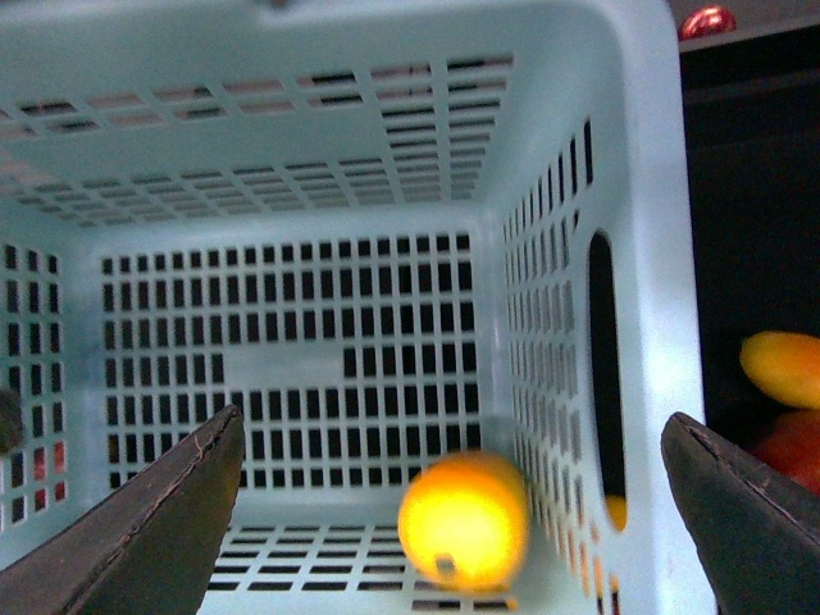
* **the basket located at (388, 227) left or right of hand:** left
* **gripper advance to level with the basket:** 27 cm
